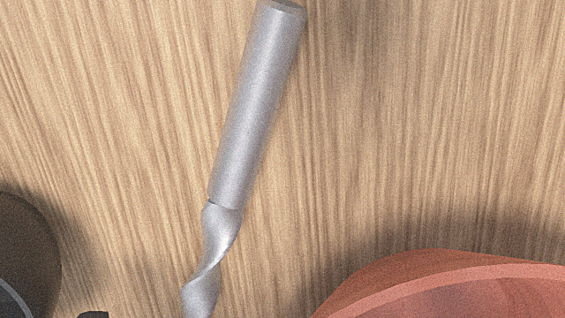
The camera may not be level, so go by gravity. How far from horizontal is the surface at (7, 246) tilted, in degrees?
87
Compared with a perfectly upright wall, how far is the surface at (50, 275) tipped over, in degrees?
7
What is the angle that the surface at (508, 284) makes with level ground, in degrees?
55
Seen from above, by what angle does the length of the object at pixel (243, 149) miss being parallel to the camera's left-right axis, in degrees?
73
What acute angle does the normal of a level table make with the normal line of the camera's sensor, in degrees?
28
